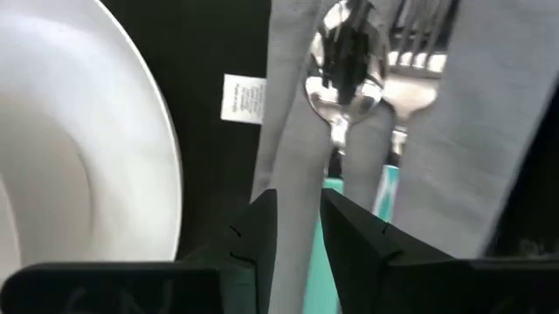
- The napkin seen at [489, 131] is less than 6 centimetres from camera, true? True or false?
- false
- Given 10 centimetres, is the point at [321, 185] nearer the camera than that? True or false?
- false
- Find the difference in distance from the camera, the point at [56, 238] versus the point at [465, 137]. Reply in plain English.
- 5.1 centimetres more distance.
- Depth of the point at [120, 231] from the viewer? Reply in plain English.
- It's 18.4 centimetres away.
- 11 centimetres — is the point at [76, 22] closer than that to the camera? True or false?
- false
